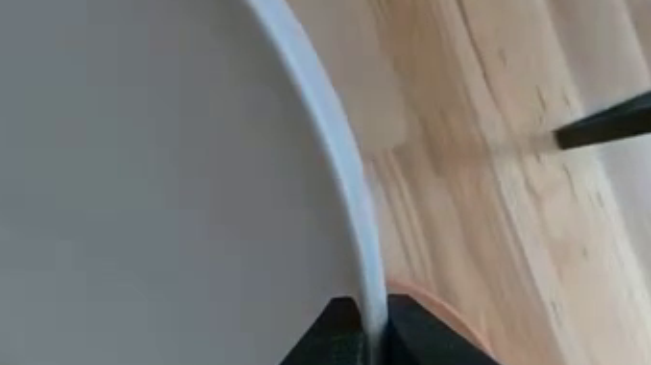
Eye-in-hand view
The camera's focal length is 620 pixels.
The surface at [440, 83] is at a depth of 12.7 in.
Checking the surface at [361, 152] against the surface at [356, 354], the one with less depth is the surface at [356, 354].
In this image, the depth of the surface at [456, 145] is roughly 12.8 in.
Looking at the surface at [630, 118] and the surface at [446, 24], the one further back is the surface at [446, 24].
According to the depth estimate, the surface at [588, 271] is 13.2 in from the camera.
